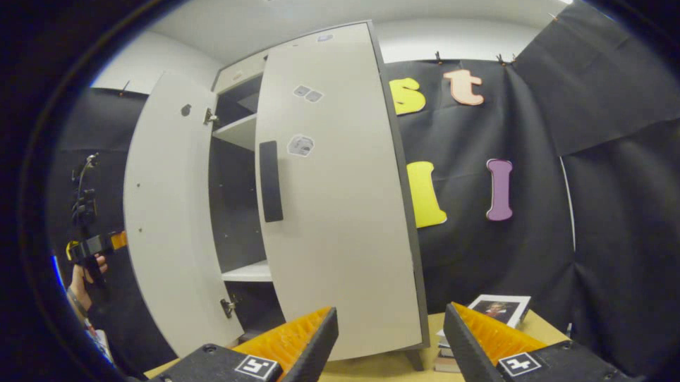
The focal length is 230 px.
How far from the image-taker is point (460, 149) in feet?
2.631

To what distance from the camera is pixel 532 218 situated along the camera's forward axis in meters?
0.667

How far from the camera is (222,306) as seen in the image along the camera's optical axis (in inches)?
18.52

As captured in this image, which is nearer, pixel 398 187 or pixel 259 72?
pixel 398 187

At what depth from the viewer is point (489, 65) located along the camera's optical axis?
817 millimetres

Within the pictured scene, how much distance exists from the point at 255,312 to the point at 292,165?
54.4 cm

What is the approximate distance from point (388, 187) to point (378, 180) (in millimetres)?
23

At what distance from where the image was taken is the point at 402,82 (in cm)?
94.2

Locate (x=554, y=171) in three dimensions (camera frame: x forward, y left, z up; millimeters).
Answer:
(628, -877, 139)

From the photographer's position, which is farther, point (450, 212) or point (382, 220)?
point (450, 212)

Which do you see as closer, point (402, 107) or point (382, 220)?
point (382, 220)

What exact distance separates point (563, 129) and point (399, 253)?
3.005ft

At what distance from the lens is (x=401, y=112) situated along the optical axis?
90.1 centimetres

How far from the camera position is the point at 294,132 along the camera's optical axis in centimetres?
42.9

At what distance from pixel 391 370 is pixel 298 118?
2.262 ft

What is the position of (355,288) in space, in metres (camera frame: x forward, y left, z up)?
(0.363, -0.022, -0.194)

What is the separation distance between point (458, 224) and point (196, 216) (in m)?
0.865

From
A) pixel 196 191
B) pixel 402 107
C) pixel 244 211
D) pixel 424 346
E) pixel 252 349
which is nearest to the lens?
pixel 252 349

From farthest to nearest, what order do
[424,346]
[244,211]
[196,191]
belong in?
[244,211] → [196,191] → [424,346]

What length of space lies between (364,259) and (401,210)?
114mm

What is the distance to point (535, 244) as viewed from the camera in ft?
2.135

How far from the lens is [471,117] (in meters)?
0.804

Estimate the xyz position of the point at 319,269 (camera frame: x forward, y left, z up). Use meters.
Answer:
(0.379, 0.041, -0.156)
